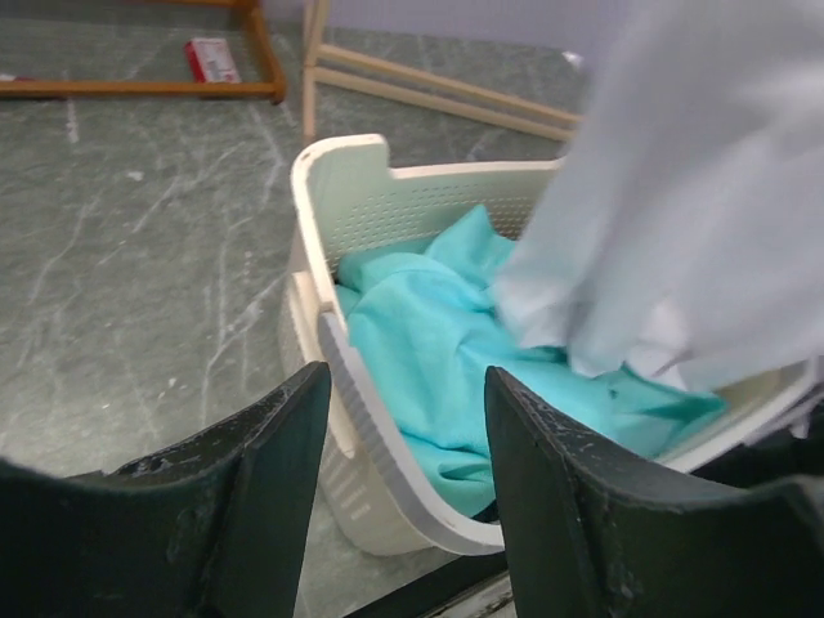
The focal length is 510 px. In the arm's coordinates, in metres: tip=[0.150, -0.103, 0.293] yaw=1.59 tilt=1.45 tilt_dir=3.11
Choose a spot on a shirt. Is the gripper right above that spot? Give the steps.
Shirt: at (708, 193)
Where the gripper would land: (275, 529)
Gap right in the picture ≈ 0.157 m
Gap up in the picture ≈ 0.127 m
Picture right, in the arm's axes = (cos(yaw), sin(yaw)) = (cos(1.59), sin(1.59)) = (-0.019, 1.000)
Picture up, in the arm's axes = (-sin(yaw), cos(yaw)) = (-1.000, -0.019)
Move = gap right × picture right + gap up × picture up = 0.157 × (-0.019, 1.000) + 0.127 × (-1.000, -0.019) = (-0.130, 0.155) m
Goal = tip + move = (0.150, -0.103) + (-0.130, 0.155) = (0.020, 0.052) m
Distance to move = √((-0.130)² + 0.155²) = 0.202 m
Lined up (within 0.02 m)? 0.202 ≥ 0.02, so no
